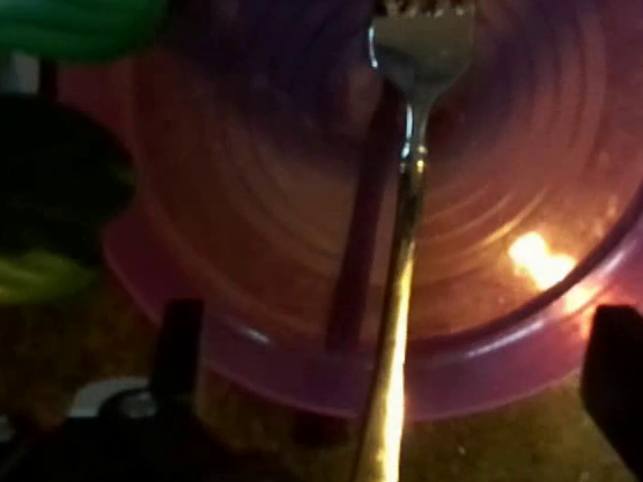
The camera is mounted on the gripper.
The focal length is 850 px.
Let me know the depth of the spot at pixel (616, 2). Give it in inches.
9.6in
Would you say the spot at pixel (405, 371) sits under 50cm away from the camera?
yes
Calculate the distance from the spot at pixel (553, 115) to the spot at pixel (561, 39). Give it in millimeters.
21mm
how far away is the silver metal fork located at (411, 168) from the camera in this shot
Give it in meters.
0.234m
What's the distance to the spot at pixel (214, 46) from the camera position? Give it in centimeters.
23.7cm
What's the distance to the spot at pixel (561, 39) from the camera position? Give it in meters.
0.245m
